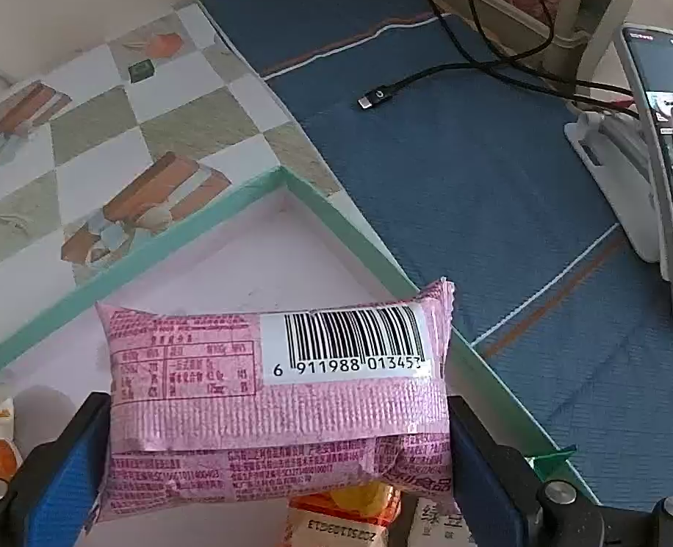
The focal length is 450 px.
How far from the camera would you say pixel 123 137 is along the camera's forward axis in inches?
10.38

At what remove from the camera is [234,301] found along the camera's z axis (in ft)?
0.671

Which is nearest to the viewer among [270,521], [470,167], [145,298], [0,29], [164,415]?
[164,415]

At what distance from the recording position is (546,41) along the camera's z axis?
11.78 inches

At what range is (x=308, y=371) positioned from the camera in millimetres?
92

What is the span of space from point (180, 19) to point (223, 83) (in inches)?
4.21

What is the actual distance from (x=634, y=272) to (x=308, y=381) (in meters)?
0.212

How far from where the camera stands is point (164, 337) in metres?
0.093

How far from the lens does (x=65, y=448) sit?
0.245ft

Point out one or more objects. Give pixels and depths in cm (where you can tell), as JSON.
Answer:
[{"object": "stand", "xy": [630, 187], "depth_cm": 23.1}, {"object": "pink packet", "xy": [263, 343], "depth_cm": 9.4}, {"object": "black cable", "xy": [453, 65]}]

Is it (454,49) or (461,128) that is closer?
(461,128)

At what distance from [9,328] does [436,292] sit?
22.0 centimetres

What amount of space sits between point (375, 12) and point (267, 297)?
271 millimetres

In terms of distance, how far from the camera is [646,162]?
0.724 feet

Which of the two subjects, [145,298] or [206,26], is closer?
[145,298]

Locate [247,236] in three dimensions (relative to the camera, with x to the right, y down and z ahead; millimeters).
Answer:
(-44, -18, 220)

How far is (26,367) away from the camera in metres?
0.178

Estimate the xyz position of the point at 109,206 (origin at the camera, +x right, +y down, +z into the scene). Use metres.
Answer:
(-0.130, -0.039, 0.235)
